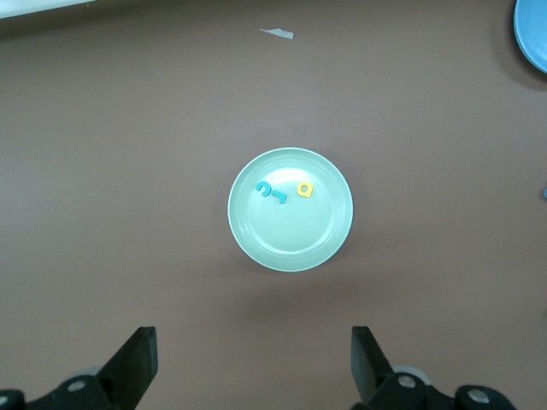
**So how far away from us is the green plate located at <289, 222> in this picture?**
539mm.

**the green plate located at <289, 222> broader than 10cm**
Yes

